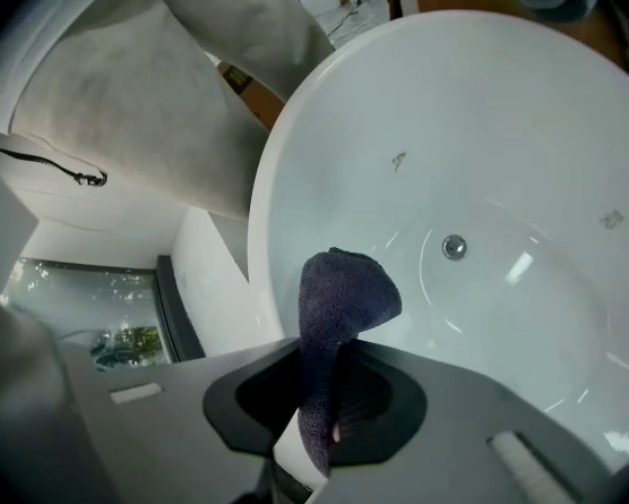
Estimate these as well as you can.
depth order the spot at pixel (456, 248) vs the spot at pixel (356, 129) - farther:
The spot at pixel (456, 248).
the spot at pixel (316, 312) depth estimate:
9.2 centimeters.
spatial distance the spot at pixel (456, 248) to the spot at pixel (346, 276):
46.5 centimeters.
